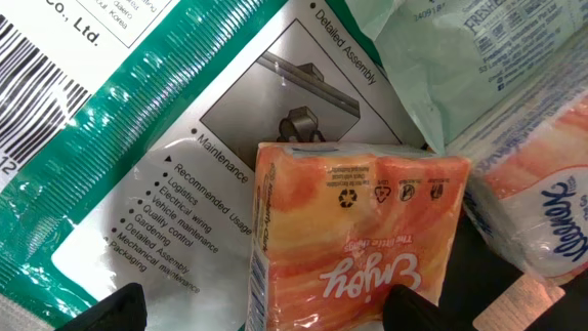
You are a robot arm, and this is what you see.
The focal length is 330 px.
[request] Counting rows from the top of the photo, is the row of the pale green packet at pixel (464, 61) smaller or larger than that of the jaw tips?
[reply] smaller
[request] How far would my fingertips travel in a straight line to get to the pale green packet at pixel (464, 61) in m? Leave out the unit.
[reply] 0.084
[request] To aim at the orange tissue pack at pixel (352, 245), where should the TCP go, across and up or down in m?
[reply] right: 0.023 / up: 0.024
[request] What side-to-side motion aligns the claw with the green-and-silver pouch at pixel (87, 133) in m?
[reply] left: 0.047
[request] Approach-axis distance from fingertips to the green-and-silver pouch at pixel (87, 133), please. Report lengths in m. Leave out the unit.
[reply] 0.017
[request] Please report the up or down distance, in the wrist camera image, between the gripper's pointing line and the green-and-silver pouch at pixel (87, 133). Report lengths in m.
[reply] up: 0.045
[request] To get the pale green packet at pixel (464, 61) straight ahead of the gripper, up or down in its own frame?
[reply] up
